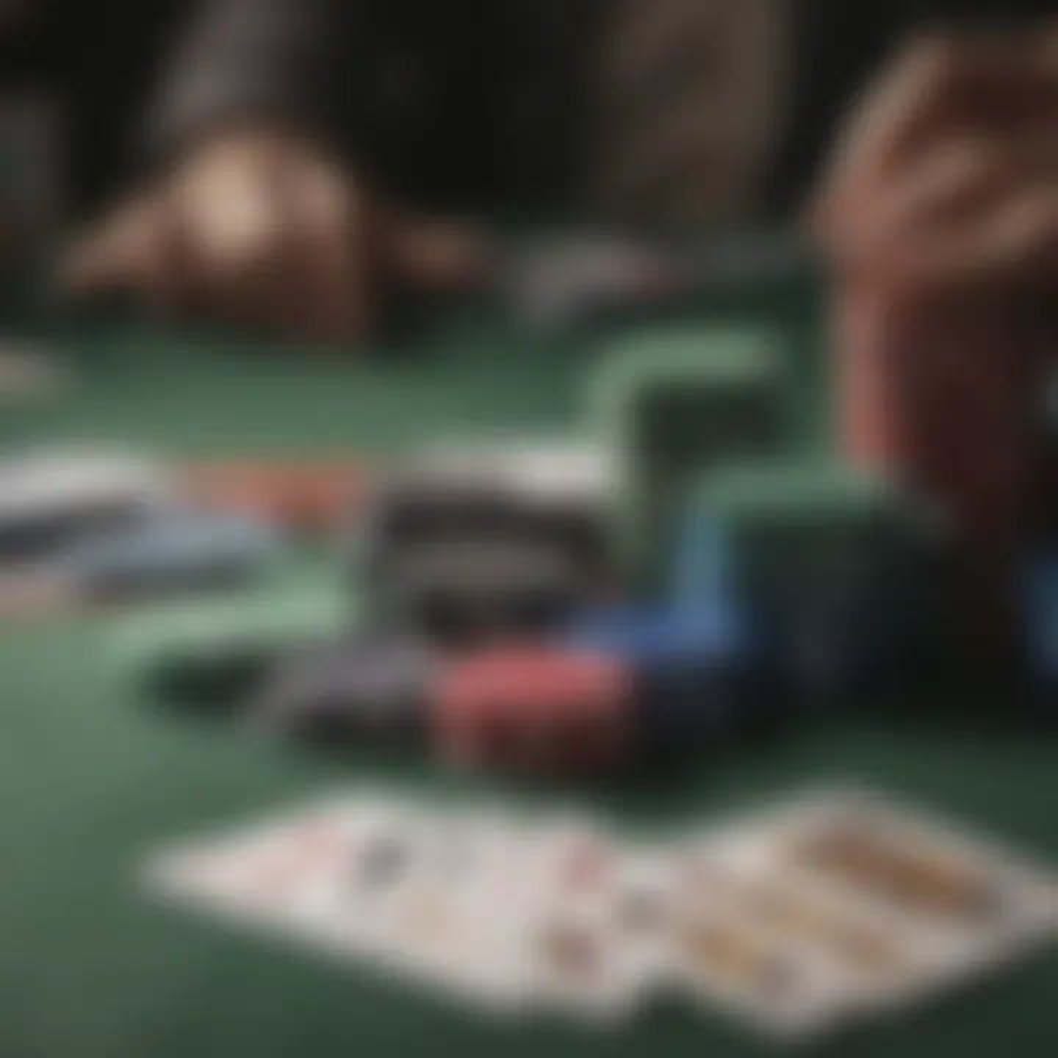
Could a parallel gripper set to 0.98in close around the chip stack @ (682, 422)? No
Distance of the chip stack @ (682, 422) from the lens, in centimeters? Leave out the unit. 78
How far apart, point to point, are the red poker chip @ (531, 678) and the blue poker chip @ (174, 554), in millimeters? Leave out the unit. 119
